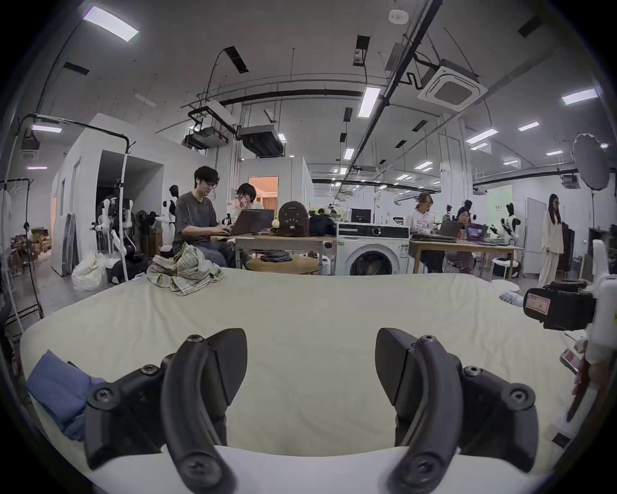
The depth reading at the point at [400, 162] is 7.25 m.
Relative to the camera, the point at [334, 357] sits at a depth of 0.34 m.
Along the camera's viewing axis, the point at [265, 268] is 1.59 m out.
